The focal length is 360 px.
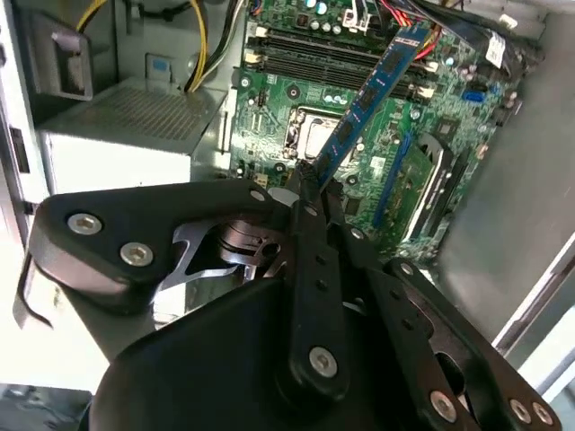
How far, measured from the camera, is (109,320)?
0.222 feet

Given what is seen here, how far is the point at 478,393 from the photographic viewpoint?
0.085 metres

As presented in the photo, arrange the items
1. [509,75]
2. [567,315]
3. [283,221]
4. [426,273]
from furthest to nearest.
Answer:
[426,273], [509,75], [567,315], [283,221]

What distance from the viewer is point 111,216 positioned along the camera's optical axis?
0.077 meters

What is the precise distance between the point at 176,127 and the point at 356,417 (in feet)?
0.683

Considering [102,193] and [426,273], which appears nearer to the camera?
[102,193]

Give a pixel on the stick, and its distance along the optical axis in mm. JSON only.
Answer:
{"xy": [368, 99], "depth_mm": 153}

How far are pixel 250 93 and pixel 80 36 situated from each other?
0.164 meters

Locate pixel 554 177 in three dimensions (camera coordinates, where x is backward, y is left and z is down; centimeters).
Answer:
(-26.3, -20.1, -2.7)

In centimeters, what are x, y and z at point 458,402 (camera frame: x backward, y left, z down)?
(-6.8, -3.3, 3.7)

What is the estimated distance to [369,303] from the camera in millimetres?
91

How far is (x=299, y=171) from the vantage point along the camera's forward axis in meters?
0.158

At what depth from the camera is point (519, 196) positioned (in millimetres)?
295

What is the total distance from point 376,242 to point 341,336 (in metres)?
0.305

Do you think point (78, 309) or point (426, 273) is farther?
point (426, 273)

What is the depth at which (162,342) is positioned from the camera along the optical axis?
60 mm

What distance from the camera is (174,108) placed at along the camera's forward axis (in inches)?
10.30

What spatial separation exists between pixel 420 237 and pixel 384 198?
0.074 metres
